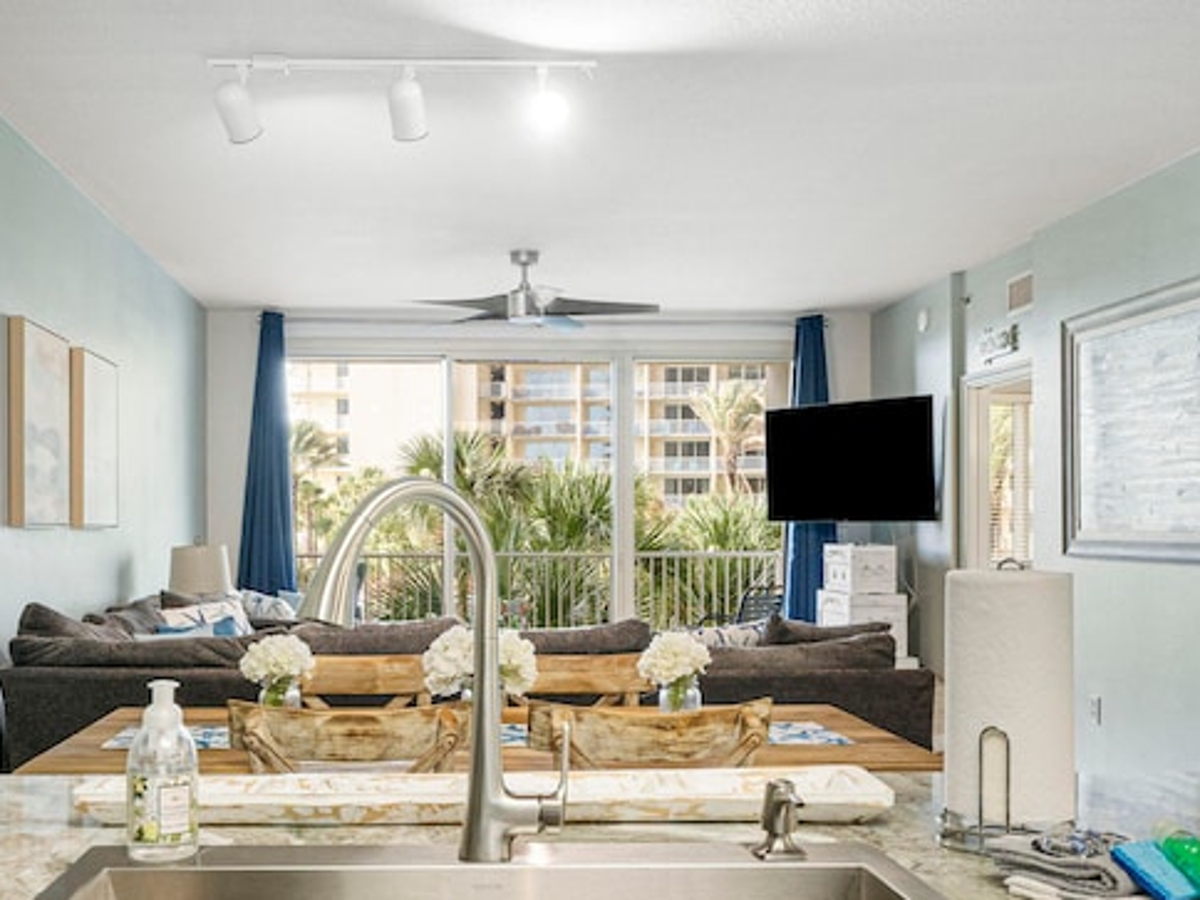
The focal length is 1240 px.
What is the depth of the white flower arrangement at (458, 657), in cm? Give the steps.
Edge pixels: (421, 661), (536, 661)
Actual size ≈ 21.9 cm
Apparent size = 536 - 421 = 115 px
Depth = focal length * actual size / apparent size = 1240 * 21.9 / 115 = 236.1 cm
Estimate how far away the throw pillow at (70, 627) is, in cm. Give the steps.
Edge pixels: (17, 622), (131, 634)
Actual size ≈ 37.5 cm
Apparent size = sqrt((131 - 17)^2 + (634 - 622)^2) = 115 px
Depth = focal length * actual size / apparent size = 1240 * 37.5 / 115 = 404.3 cm
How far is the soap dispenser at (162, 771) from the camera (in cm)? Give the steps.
Edge pixels: (162, 679), (161, 862)
Actual size ≈ 18.5 cm
Apparent size = sqrt((162 - 161)^2 + (862 - 679)^2) = 183 px
Depth = focal length * actual size / apparent size = 1240 * 18.5 / 183 = 125.4 cm
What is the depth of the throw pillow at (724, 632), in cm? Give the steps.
Edge pixels: (692, 635), (766, 628)
Actual size ≈ 30.9 cm
Apparent size = sqrt((766 - 692)^2 + (635 - 628)^2) = 74 px
Depth = focal length * actual size / apparent size = 1240 * 30.9 / 74 = 517.8 cm
